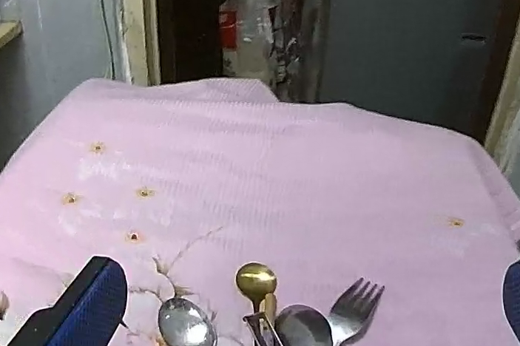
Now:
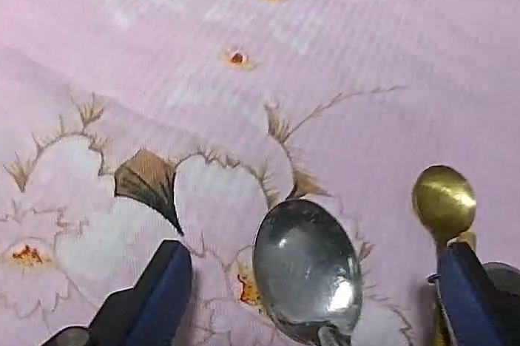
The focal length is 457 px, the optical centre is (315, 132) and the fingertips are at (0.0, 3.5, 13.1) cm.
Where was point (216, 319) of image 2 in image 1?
out of view
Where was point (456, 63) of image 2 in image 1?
[259, 199]
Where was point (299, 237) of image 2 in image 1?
[177, 314]
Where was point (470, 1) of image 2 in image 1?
[271, 151]
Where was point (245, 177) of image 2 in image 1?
[150, 295]
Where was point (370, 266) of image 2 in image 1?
[217, 321]
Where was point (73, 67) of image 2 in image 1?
[52, 262]
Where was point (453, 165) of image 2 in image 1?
[257, 260]
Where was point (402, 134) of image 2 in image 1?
[227, 252]
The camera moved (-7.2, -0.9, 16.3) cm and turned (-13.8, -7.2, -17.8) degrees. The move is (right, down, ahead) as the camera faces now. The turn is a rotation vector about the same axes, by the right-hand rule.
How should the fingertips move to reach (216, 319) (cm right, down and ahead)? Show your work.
Same point in image 1: out of view, so can't triangulate
Depth by eye ~ 12.5 cm
Right of the camera ~ -2.9 cm
Down from the camera ~ 5.5 cm
Offset = (right, down, depth) - fingertips = (-2.9, 5.5, 12.5) - (0.0, 3.5, 13.1) = (-2.9, 2.0, -0.6) cm
Between the fingers? no
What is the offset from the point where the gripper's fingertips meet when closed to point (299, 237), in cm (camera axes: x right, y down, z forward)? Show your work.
Same point in image 1: (177, 314)
Lens distortion: too large to triangulate
Depth by eye ~ 14.0 cm
Right of the camera = (x - centre x) * depth / focal length = (299 - 315) * 14.0 / 457 = -0.5 cm
Down from the camera = (y - centre y) * depth / focal length = (237 - 132) * 14.0 / 457 = 3.2 cm
Offset = (right, down, depth) - fingertips = (-0.5, 3.2, 14.0) - (0.0, 3.5, 13.1) = (-0.5, -0.3, 0.9) cm
Between the fingers? maybe
